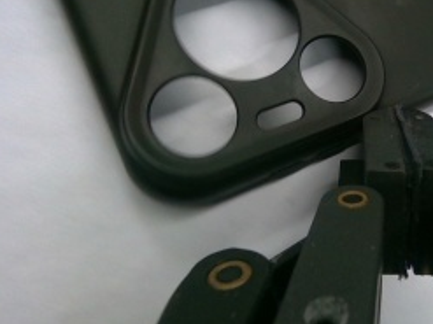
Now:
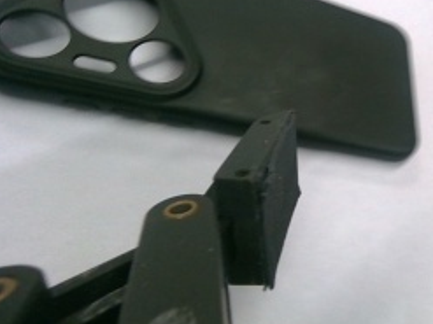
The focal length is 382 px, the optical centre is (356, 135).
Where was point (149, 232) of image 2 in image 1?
on the gripper
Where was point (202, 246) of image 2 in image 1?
on the gripper
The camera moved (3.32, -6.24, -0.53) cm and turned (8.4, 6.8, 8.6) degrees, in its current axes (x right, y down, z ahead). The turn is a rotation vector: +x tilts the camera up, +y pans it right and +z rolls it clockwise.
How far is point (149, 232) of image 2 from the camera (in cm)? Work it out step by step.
Match in image 1: it moves with the camera, so can't triangulate
Depth ≈ 6.2 cm
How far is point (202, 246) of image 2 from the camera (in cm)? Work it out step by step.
Match in image 1: it moves with the camera, so can't triangulate
Depth ≈ 5.9 cm
